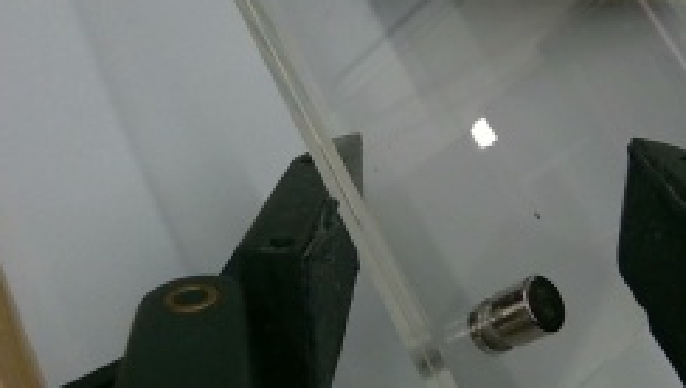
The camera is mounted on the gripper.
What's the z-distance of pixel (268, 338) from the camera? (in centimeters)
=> Close to 7.4 centimeters.
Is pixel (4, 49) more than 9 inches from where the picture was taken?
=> No
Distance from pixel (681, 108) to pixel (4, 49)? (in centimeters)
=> Close to 19.2 centimeters.
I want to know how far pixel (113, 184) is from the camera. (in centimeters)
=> The depth is 11.8 centimeters.
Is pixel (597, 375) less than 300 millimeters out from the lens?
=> Yes
